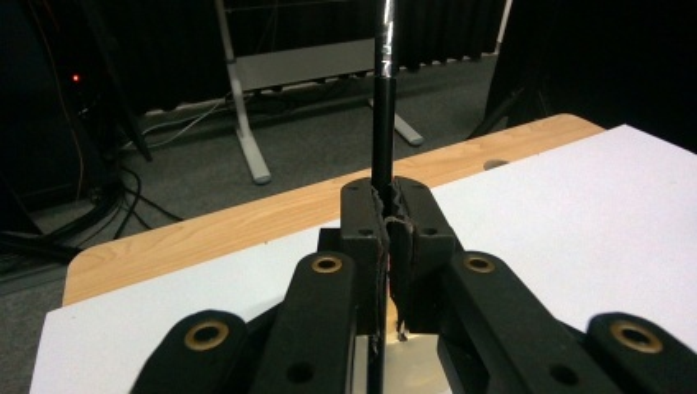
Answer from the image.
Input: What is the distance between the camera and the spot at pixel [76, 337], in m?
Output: That's 0.30 m.
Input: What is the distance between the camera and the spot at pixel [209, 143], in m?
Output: That's 1.76 m.
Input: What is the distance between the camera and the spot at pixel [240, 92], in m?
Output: That's 1.58 m.
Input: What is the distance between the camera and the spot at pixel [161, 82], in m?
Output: That's 1.93 m.
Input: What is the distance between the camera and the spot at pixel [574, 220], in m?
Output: That's 0.40 m.
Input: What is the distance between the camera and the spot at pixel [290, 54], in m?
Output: That's 1.64 m.
